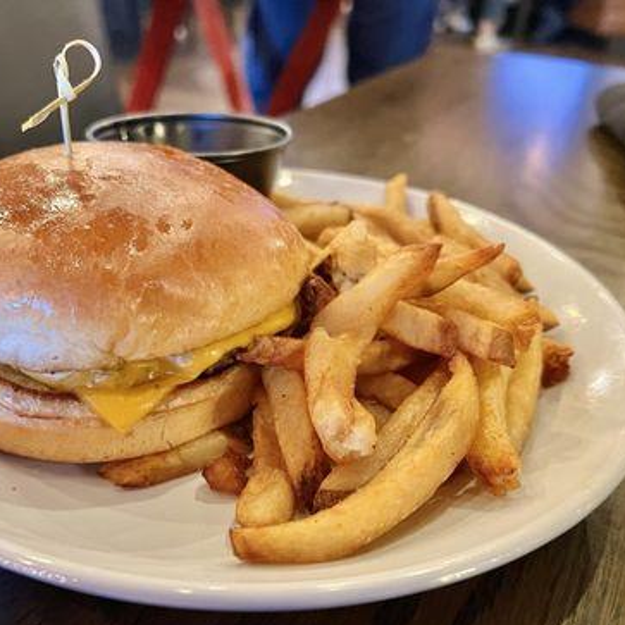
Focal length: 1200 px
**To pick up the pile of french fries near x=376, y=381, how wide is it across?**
124 millimeters

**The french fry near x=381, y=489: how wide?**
My estimate is 14 millimeters.

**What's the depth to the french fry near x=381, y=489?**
Estimated at 332 millimeters.

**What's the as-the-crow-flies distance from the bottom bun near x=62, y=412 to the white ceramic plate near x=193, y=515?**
They're about 53 millimeters apart.

